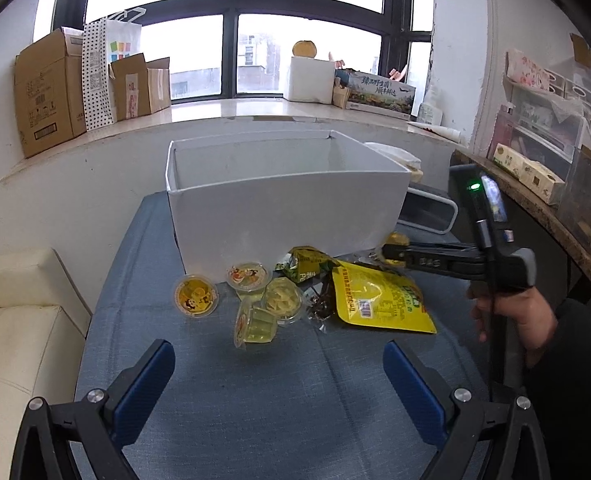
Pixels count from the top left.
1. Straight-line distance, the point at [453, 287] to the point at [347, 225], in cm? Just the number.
18.0
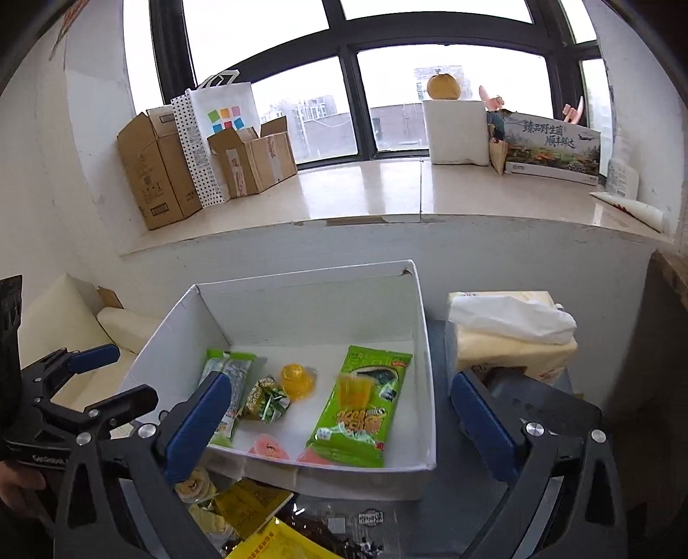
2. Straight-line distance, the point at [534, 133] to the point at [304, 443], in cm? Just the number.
73.5
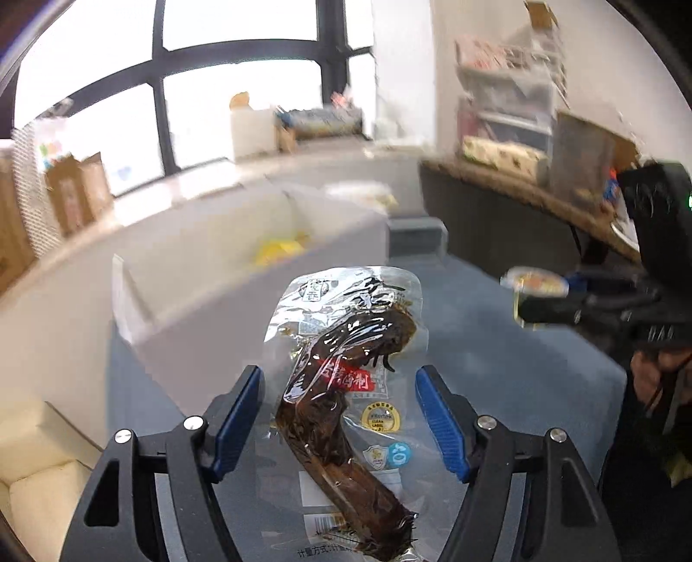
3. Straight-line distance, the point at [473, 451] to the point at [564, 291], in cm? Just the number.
14.9
